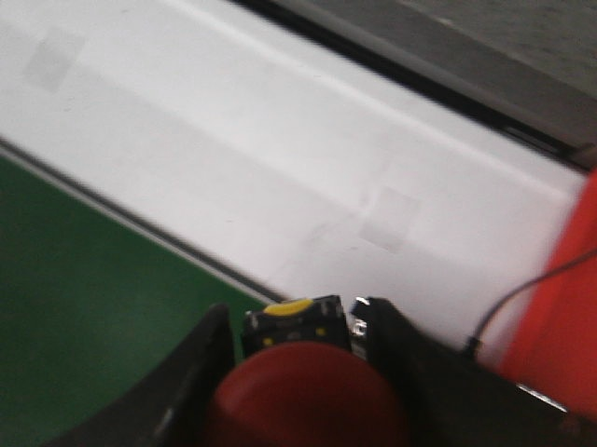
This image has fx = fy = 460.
The z-distance from the camera to the red tray located at (x=564, y=307) is 30.0 cm.
Relative to the camera, the spot at (x=577, y=119) is deeper than the red button located at (x=308, y=397) by 17.1 cm.
The distance between the camera and the spot at (x=321, y=93) comes out to 33.5 cm.
The depth of the spot at (x=558, y=281) is 27.5 cm.
The spot at (x=361, y=365) appears at a camera distance of 8.5 cm.
The distance from the camera to the spot at (x=497, y=57) is 23.6 cm.
The spot at (x=244, y=251) and the red tray located at (x=564, y=307) sit about 21.3 cm from each other.
In terms of distance to the camera, between the spot at (x=244, y=251) and the spot at (x=512, y=420) the larger belongs to the spot at (x=244, y=251).
